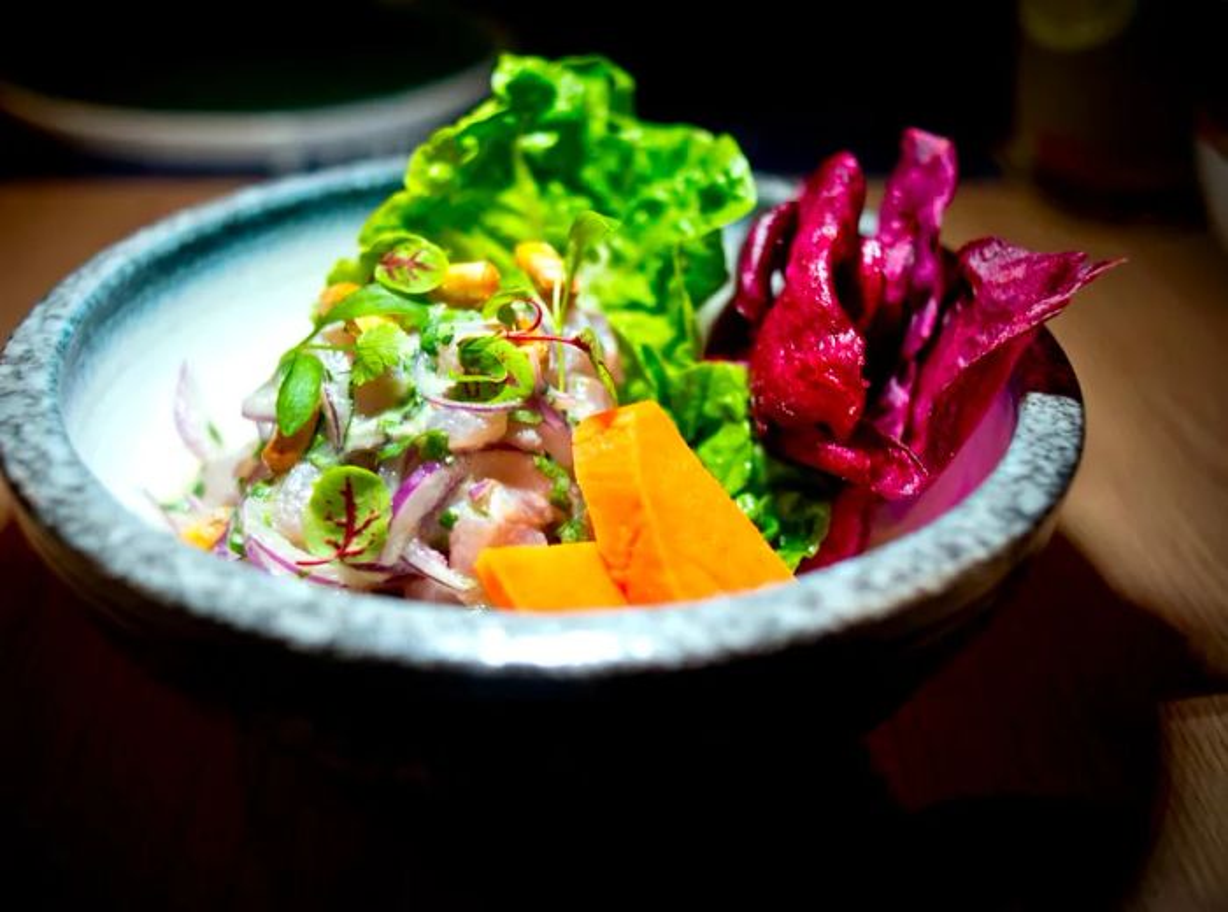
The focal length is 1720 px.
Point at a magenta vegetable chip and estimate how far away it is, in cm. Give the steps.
Location: (881, 330)
Edges: (807, 565), (951, 144)
Apparent size = sqrt((951 - 807)^2 + (565 - 144)^2) = 445 px
Actual size: about 8.2 cm
Distance from the camera = focal length * actual size / apparent size = 1720 * 8.2 / 445 = 31.7 cm
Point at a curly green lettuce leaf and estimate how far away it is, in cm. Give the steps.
Location: (567, 178)
Edges: (409, 163), (749, 206)
Apparent size = sqrt((749 - 409)^2 + (206 - 163)^2) = 343 px
Actual size: about 7.1 cm
Distance from the camera = focal length * actual size / apparent size = 1720 * 7.1 / 343 = 35.6 cm
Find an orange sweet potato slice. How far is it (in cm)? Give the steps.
Location: (663, 513)
Edges: (583, 421), (735, 591)
Apparent size = sqrt((735 - 583)^2 + (591 - 421)^2) = 228 px
Actual size: about 3.7 cm
Distance from the camera = focal length * actual size / apparent size = 1720 * 3.7 / 228 = 27.9 cm
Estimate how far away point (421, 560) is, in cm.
29.3
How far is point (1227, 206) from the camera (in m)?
0.475
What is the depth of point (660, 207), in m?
0.358
